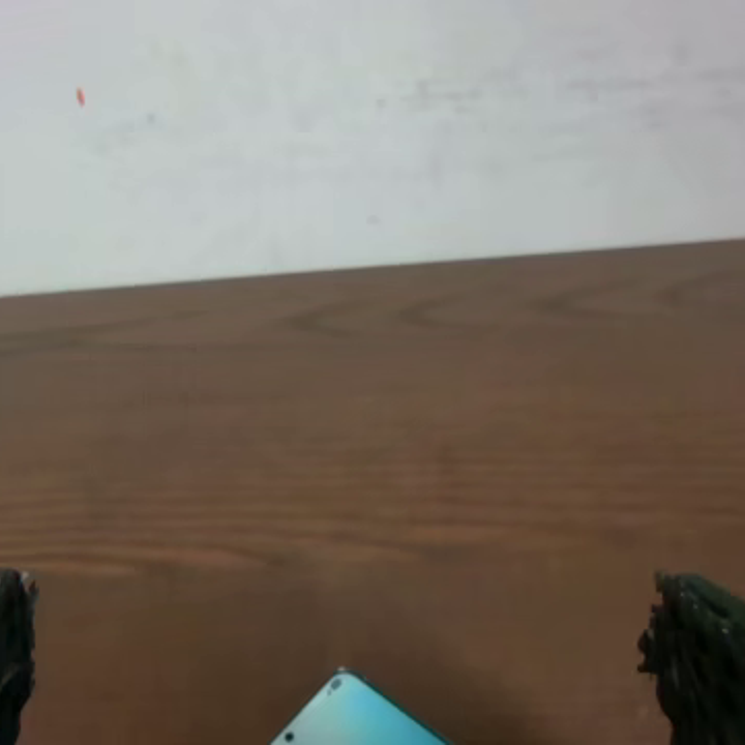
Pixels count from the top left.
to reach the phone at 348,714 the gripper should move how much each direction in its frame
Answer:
4 mm right; 149 mm down; 95 mm forward
